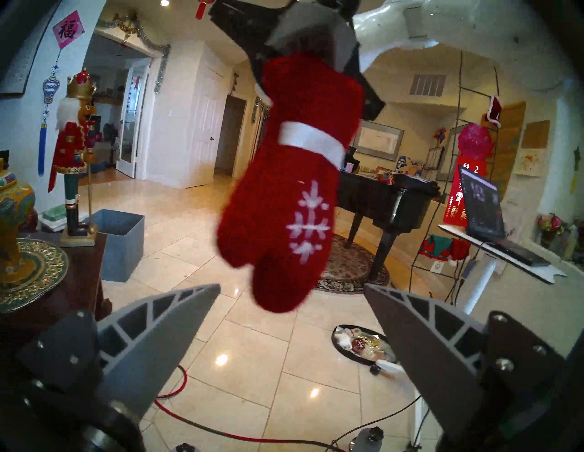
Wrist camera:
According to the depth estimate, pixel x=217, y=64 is 3.25 m from the camera.
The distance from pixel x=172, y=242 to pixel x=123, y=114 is 2.99 m.
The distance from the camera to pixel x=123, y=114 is 3.22 m.
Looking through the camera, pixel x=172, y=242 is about 1.89 m away.
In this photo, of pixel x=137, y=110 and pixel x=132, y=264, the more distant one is pixel x=137, y=110.
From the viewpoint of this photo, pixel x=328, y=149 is 0.10 m away.
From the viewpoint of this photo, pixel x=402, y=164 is 3.53 m away.
